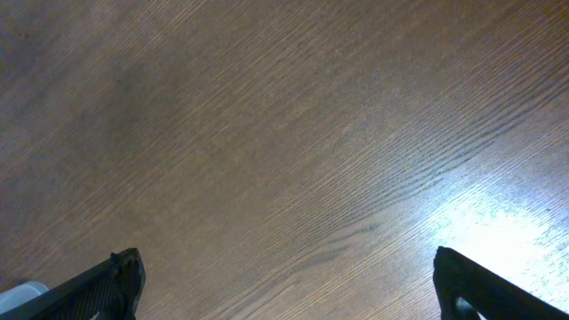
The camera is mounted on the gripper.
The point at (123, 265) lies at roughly 8 cm from the camera.
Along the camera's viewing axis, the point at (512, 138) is 27 cm out.
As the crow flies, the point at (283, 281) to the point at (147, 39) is 28 cm.
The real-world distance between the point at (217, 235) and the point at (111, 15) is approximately 24 cm.
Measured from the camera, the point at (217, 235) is 29 cm away.
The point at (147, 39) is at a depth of 28 cm.
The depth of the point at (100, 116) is 29 cm.
